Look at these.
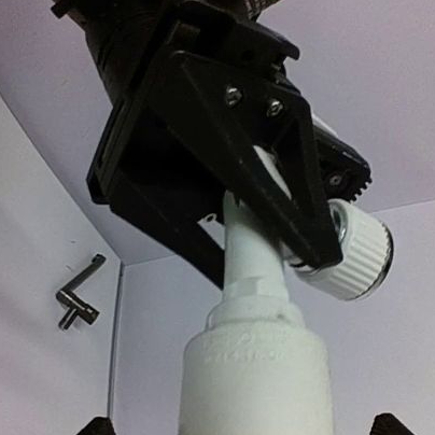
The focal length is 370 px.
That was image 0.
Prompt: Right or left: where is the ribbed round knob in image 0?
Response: right

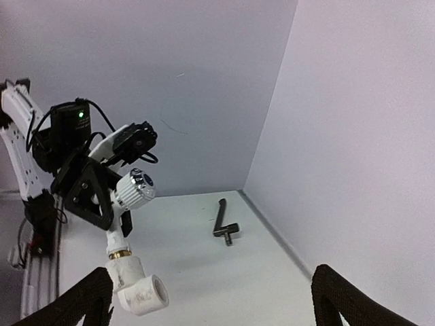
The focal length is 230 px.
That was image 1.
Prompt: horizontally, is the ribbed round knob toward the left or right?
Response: left

